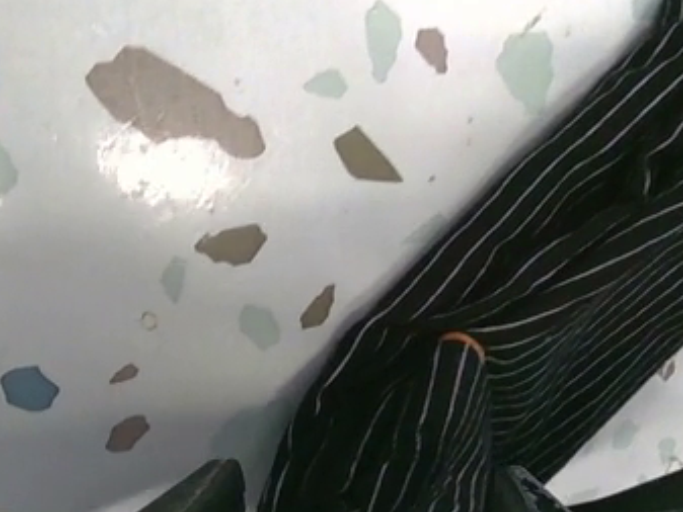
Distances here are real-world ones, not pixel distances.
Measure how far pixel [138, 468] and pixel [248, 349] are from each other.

Looks like 3.0 centimetres.

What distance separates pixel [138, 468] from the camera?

Depth: 14.9 centimetres.

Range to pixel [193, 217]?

Pixel [193, 217] sits about 13.9 centimetres away.

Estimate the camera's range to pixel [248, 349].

15.4 centimetres from the camera.

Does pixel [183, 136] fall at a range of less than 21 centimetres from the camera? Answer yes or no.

Yes.

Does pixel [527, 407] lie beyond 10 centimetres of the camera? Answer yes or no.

Yes.

